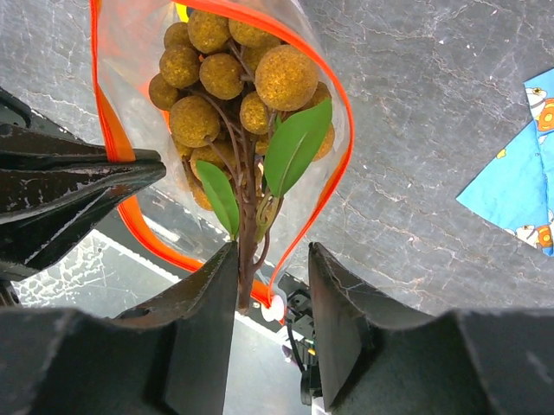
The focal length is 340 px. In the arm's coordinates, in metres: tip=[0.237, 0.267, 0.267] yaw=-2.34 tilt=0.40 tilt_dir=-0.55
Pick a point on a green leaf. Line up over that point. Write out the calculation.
Green leaf: at (297, 140)
Where the gripper would land: (277, 218)
Offset right in the picture ≈ 0.008 m
Offset up in the picture ≈ 0.042 m
Picture right, in the arm's axes = (cos(yaw), sin(yaw)) = (cos(-2.34), sin(-2.34)) = (-0.696, -0.718)
Picture up, in the arm's axes = (-sin(yaw), cos(yaw)) = (0.718, -0.696)
Move = offset right * picture right + offset up * picture up = 0.008 * (-0.696, -0.718) + 0.042 * (0.718, -0.696) = (0.025, -0.035) m
Goal = tip + move = (0.237, 0.267) + (0.025, -0.035) = (0.262, 0.232) m
Distance to move = sqrt(0.025^2 + (-0.035)^2) = 0.043 m
Lined up before the move (within 0.02 m)? 0.043 >= 0.02, so no
